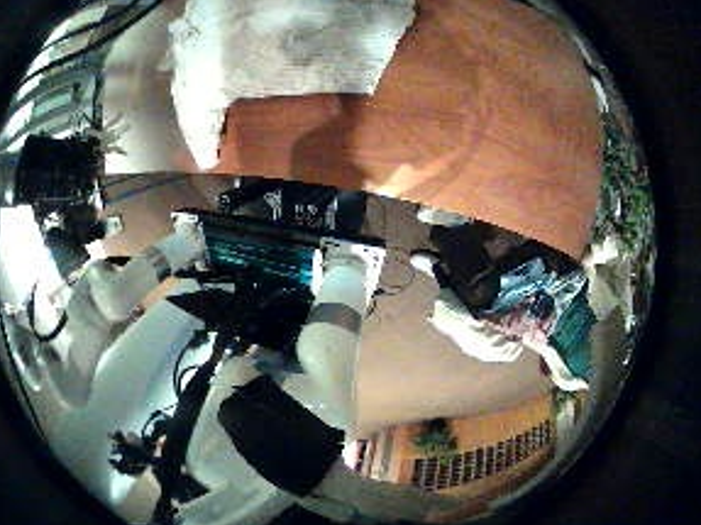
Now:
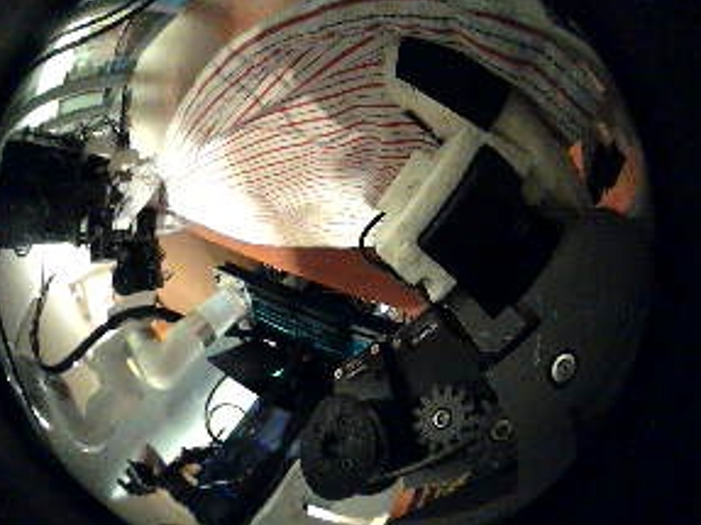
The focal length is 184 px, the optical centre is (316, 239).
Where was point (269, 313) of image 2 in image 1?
[224, 246]
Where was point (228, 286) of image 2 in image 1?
[184, 225]
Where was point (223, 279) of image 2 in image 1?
[180, 219]
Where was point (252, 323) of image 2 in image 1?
[209, 264]
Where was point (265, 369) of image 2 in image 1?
[222, 307]
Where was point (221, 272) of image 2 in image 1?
[178, 213]
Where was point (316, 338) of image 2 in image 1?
[265, 261]
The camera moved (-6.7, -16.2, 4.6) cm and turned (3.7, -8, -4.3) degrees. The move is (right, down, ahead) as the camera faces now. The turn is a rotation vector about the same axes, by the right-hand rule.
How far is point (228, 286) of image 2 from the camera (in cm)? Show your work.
Match in image 1: (184, 225)
Lens distortion: too large to triangulate
Depth ≈ 47.7 cm
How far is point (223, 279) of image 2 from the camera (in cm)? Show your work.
Match in image 1: (180, 219)
Lens distortion: too large to triangulate
Depth ≈ 48.1 cm
